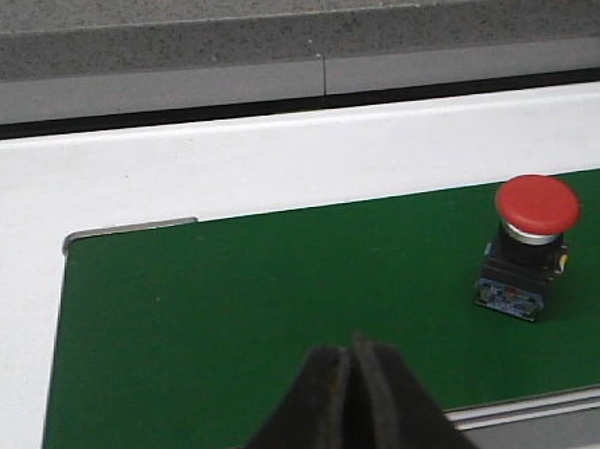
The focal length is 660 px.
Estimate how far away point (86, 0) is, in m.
0.520
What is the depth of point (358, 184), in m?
0.523
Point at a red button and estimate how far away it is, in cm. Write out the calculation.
Pixel: (536, 203)
Edges: (497, 205), (579, 205)
Span in pixels = 579 − 497 = 82 px
Actual span ≈ 3.7 cm
Distance = focal length × actual span / span in pixels = 660 × 3.7 / 82 = 29.8 cm
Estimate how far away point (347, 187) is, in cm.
52.2
